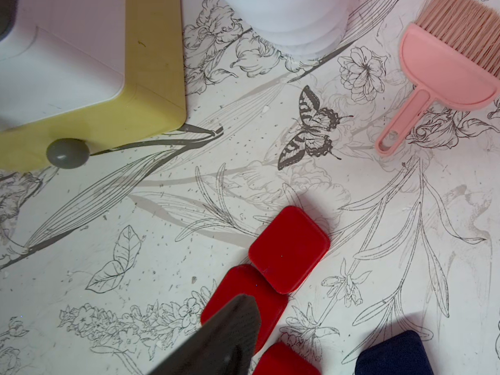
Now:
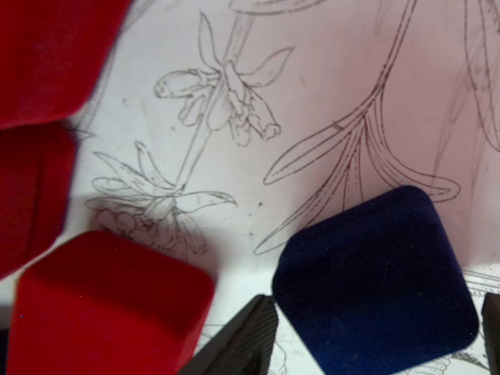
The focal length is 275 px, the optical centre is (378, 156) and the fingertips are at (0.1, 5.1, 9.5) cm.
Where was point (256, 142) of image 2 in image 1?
[352, 306]
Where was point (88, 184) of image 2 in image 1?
[284, 319]
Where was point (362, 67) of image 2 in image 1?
[394, 279]
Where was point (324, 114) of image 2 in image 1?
[379, 296]
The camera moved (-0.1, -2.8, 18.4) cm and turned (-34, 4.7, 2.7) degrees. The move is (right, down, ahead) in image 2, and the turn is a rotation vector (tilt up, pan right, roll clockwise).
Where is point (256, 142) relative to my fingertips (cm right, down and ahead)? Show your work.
In image 1: (352, 306)
Lens distortion: small
Corrected for the turn = (352, 306) rotated by (34, -4.7, -2.7) degrees = (336, 132)
Parallax in x = 336 - 256 = 80 px
Pixels from centre = 336 - 378 = -42 px
Depth = (focal length * move right - pixels from centre * move ahead) / parallax = (275 * (-0.1) - (-42) * 18.4) / 80 = (-27.5 - (-772.8)) / 80 = 745.3 / 80 = 9.3 cm
Right of the camera = (x - centre x) * depth / focal length = (256 - 378) * 9.3 / 275 = -4.1 cm
Down from the camera = (y - centre y) * depth / focal length = (142 - 156) * 9.3 / 275 = -0.5 cm
Offset = (right, down, depth) - fingertips = (-4.1, -0.5, 9.3) - (0.1, 5.1, 9.5) = (-4.2, -5.6, -0.2) cm
Between the fingers? no
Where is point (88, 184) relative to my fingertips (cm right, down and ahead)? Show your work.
In image 1: (284, 319)
Lens distortion: small
Corrected for the turn = (284, 319) rotated by (34, -4.7, -2.7) degrees = (277, 146)
Parallax in x = 277 - 88 = 189 px
Pixels from centre = 277 - 378 = -101 px
Depth = (focal length * move right - pixels from centre * move ahead) / parallax = (275 * (-0.1) - (-101) * 18.4) / 189 = (-27.5 - (-1858.4)) / 189 = 1830.9 / 189 = 9.7 cm
Right of the camera = (x - centre x) * depth / focal length = (88 - 378) * 9.7 / 275 = -10.2 cm
Down from the camera = (y - centre y) * depth / focal length = (184 - 156) * 9.7 / 275 = 1.0 cm
Offset = (right, down, depth) - fingertips = (-10.2, 1.0, 9.7) - (0.1, 5.1, 9.5) = (-10.3, -4.1, 0.2) cm
Between the fingers? no
